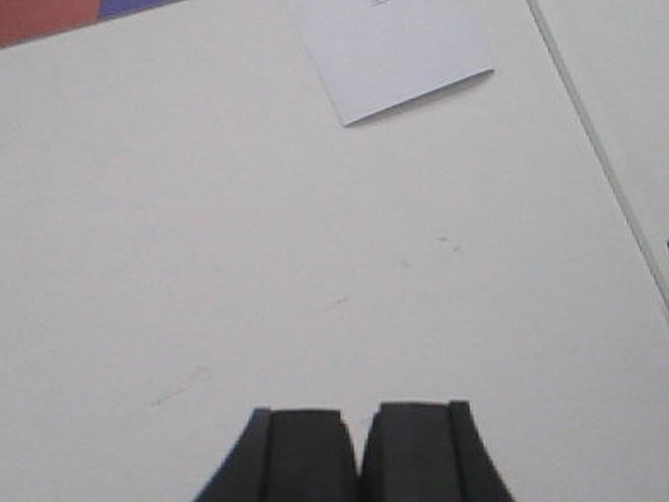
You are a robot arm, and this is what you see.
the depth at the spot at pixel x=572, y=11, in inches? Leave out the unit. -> 41.0
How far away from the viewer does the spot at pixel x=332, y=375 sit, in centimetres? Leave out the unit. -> 85.5
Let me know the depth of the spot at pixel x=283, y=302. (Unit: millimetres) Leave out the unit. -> 853
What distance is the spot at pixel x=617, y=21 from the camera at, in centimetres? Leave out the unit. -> 106.2
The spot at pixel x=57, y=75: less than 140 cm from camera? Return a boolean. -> True
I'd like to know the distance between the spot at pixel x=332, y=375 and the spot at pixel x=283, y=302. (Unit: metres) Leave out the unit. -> 0.090
